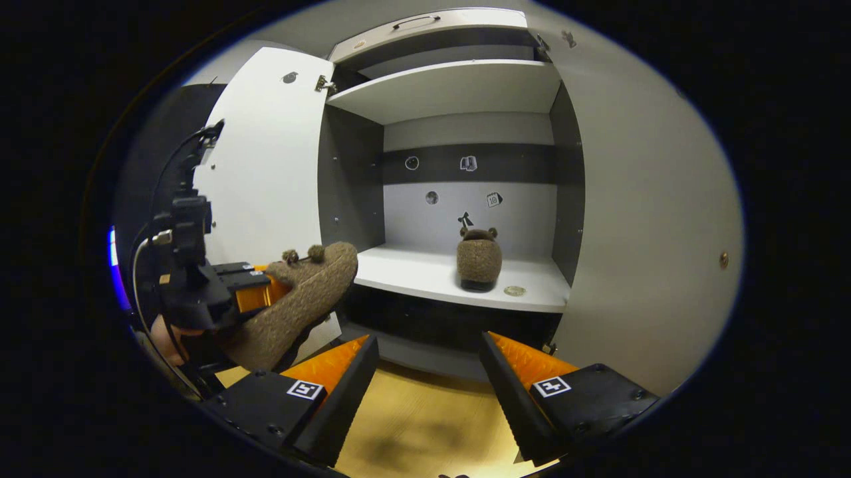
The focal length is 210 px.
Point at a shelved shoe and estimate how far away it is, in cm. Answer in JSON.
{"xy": [479, 258], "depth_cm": 29.9}
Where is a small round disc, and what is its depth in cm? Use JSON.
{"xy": [514, 290], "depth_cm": 31.6}
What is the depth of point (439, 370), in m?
0.35
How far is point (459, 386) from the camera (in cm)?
40.6
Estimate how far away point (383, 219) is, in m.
0.65
